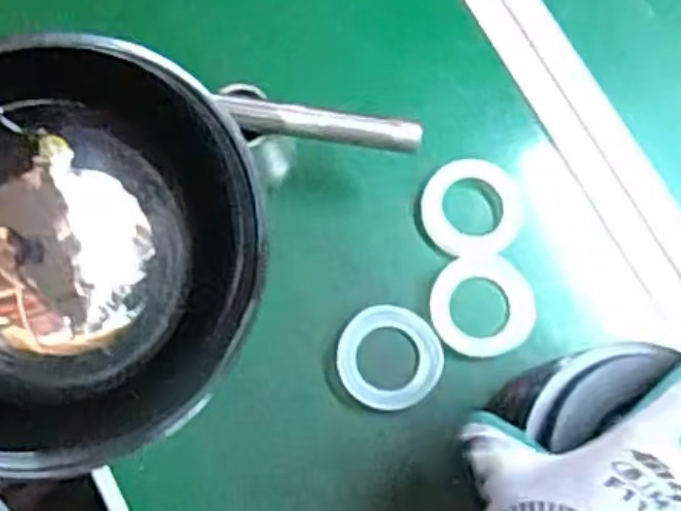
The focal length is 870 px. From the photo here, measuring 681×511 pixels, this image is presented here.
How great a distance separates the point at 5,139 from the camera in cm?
26.0

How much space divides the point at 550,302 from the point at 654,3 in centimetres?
21.8

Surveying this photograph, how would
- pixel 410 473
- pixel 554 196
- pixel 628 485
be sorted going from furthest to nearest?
pixel 554 196 → pixel 410 473 → pixel 628 485

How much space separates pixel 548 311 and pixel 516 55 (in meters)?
0.17

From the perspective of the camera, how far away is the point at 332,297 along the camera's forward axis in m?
0.51

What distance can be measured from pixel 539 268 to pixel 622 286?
0.169 feet

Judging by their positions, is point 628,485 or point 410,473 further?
point 410,473

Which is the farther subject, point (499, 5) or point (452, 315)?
point (499, 5)

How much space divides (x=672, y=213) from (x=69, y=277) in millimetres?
413

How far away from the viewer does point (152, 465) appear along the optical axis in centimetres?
49.1

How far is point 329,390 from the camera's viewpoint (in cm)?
50.4

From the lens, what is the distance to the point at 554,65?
0.58 m

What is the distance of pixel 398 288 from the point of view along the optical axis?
0.52 meters

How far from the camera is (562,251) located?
0.54m

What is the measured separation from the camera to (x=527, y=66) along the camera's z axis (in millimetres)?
576

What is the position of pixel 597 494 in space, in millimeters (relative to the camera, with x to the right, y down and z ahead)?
(104, 97, 362)

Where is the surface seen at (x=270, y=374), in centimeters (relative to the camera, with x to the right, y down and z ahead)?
(-4.1, 6.8, 50.2)

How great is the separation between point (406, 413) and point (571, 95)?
0.23 m

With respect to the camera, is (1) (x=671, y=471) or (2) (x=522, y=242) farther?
(2) (x=522, y=242)

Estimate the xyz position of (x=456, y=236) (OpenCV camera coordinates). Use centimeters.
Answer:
(6.9, -1.1, 52.5)

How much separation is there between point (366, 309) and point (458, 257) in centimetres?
6.4

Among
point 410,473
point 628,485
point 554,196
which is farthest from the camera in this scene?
point 554,196

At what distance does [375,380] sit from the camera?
1.653 feet
